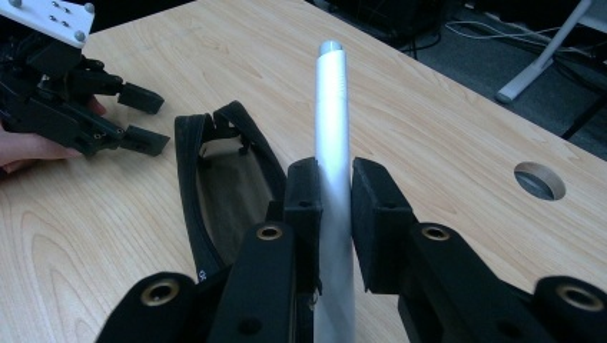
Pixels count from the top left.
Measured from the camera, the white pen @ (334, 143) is 4 in away.
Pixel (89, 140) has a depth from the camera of 10 in.
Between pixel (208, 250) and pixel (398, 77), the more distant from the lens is pixel (398, 77).
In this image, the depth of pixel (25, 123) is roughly 9 in.
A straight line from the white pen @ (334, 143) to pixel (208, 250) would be 4 in long.
